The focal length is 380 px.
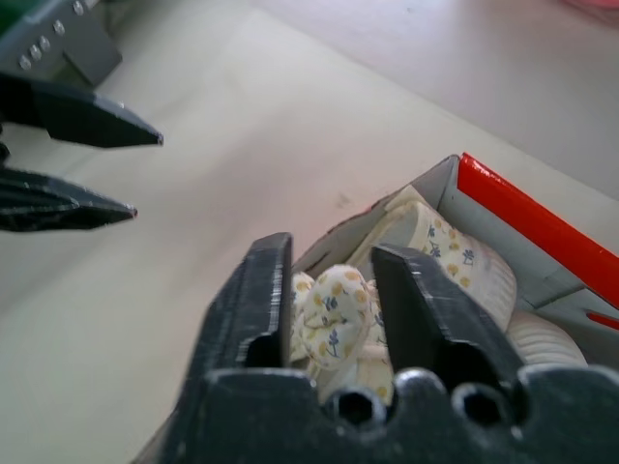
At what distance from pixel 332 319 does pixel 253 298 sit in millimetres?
87

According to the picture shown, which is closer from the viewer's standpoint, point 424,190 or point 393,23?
point 424,190

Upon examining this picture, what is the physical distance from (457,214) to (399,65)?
169 millimetres

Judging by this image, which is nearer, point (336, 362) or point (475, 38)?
point (336, 362)

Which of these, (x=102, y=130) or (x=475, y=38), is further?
(x=475, y=38)

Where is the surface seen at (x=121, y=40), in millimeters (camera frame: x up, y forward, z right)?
(173, 342, -165)

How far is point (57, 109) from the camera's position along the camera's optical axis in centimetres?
16.5

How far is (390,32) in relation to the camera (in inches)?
12.58

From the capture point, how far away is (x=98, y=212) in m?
0.164

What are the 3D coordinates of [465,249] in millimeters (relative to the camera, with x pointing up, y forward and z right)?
(-9, 175, 74)

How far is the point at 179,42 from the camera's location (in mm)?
338

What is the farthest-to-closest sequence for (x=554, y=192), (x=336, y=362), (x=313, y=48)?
(x=313, y=48)
(x=554, y=192)
(x=336, y=362)

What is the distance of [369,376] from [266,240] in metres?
0.101

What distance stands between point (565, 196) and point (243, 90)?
0.805 feet

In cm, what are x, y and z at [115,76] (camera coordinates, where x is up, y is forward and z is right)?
(13.3, 32.7, -16.3)

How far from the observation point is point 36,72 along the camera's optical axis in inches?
10.60

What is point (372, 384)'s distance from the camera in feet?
0.541

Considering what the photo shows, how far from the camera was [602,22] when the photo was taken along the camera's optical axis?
0.968ft

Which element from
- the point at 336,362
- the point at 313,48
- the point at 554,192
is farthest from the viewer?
the point at 313,48

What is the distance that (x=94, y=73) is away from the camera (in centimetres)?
31.3

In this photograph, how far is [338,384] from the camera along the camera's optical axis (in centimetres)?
16.2

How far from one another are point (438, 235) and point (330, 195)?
10.6cm

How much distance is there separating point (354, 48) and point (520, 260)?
221 millimetres
